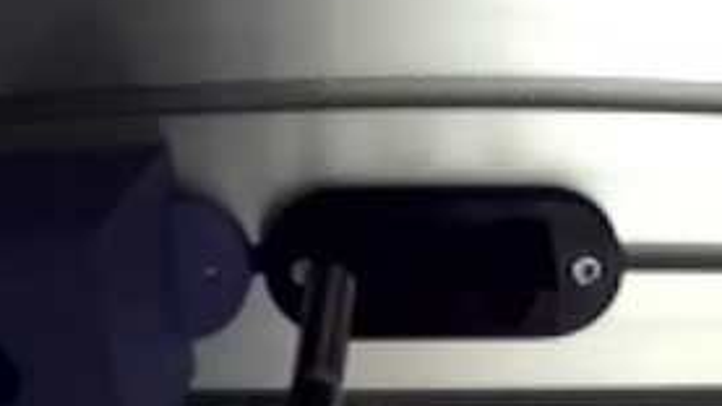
Operator: Give me the longest visible dimension of the black oblong holder.
A) 0.10 m
B) 0.22 m
C) 0.46 m
Robot: A
Operator: Between the black oblong holder seen at (x=483, y=264) and the screw seen at (x=587, y=266), how far is it?
A) 0.08 m
B) 0.04 m
Robot: B
Operator: Quick one: depth of the screw seen at (x=587, y=266)?
A) 0.18 m
B) 0.28 m
Robot: B
Operator: Tell me how far into the scene the black oblong holder sits, measured from the camera.
A) 0.27 m
B) 0.19 m
Robot: A
